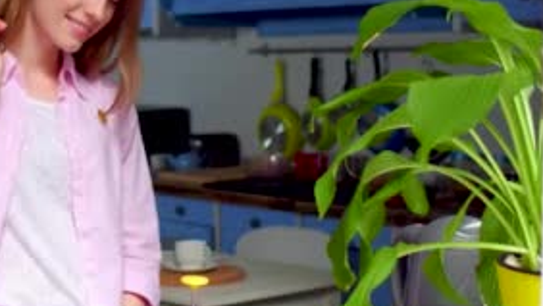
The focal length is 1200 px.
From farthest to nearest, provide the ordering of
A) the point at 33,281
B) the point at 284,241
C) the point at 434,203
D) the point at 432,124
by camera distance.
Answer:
1. the point at 434,203
2. the point at 284,241
3. the point at 33,281
4. the point at 432,124

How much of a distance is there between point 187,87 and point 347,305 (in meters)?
4.76

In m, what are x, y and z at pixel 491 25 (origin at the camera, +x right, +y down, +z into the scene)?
(0.20, -0.12, 1.12)

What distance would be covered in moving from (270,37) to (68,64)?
10.8ft

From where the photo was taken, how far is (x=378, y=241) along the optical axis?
4.14m

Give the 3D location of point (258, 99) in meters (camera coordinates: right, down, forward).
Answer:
(-0.06, -0.24, 5.40)

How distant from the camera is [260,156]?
5.11 m

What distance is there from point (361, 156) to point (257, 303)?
1975mm

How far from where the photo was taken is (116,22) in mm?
2088

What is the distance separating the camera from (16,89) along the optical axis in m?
1.98

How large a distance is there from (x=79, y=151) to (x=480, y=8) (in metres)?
1.04

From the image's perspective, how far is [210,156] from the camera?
17.3 feet

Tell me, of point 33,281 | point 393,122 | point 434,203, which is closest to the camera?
point 393,122

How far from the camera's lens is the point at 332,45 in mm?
5071

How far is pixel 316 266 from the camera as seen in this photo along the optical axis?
3212mm

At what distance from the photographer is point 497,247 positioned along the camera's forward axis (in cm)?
121

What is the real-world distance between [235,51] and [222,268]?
2717 mm

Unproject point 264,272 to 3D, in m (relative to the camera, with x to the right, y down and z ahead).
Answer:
(-0.02, 0.29, 2.92)

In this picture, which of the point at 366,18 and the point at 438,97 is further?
the point at 366,18

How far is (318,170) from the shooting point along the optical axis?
15.3 feet

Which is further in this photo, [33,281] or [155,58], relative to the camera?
[155,58]

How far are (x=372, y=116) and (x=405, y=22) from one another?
14.9 inches

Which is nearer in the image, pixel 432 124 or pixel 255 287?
pixel 432 124
